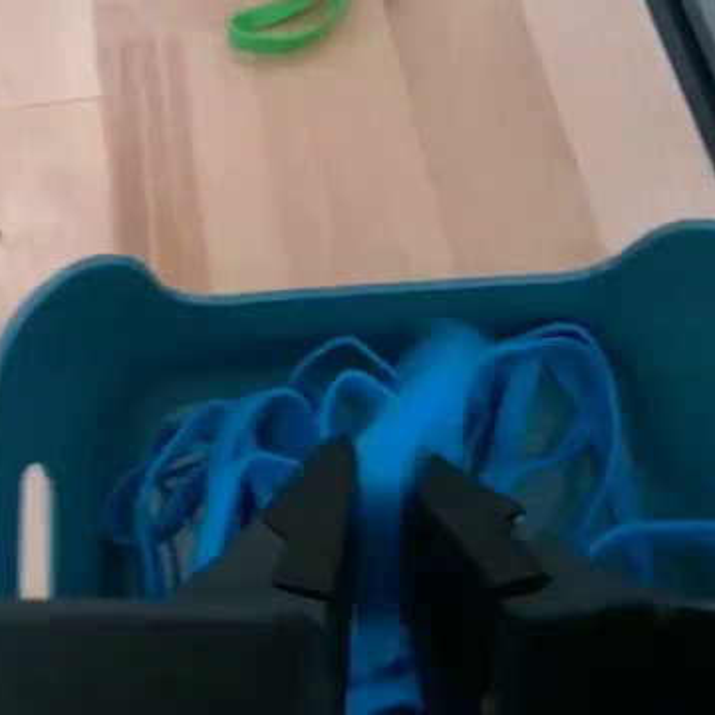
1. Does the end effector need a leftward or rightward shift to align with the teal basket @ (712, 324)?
right
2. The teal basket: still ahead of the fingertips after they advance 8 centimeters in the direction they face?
No.
